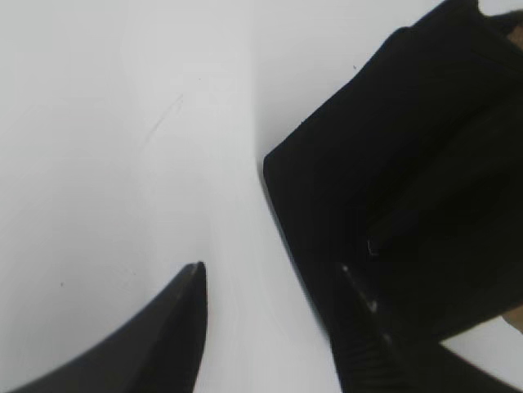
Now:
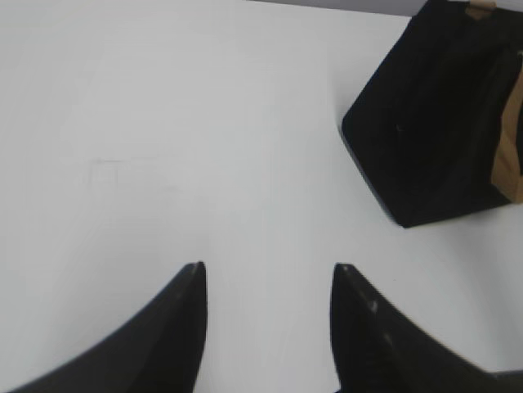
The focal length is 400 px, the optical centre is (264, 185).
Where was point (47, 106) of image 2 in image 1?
out of view
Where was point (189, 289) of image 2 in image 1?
on the gripper
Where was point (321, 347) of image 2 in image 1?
out of view
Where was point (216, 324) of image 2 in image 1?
out of view
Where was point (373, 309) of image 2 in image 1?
on the gripper
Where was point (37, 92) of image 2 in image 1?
out of view
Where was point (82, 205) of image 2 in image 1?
out of view
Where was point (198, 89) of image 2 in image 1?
out of view
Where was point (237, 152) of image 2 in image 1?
out of view
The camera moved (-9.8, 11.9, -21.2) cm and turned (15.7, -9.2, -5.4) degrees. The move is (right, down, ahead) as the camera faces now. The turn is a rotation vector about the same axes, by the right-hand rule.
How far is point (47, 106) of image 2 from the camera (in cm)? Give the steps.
Match in image 1: out of view, so can't triangulate
Depth ≈ 43.4 cm
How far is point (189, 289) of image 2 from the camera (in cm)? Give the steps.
Match in image 1: it moves with the camera, so can't triangulate
Depth ≈ 9.8 cm
